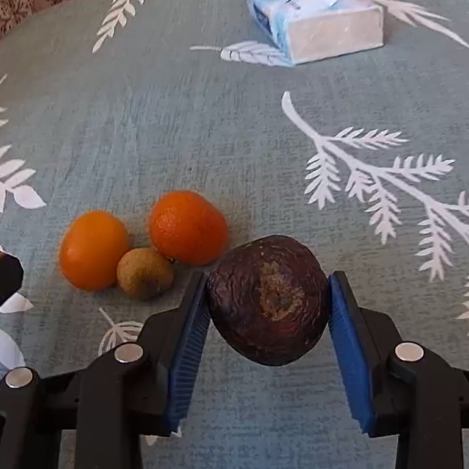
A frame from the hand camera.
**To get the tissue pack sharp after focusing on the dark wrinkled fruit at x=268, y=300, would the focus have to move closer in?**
No

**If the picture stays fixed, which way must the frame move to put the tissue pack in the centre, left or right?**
Right

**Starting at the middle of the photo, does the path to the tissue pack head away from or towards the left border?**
Away from

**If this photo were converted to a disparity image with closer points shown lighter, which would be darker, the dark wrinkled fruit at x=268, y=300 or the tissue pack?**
The tissue pack

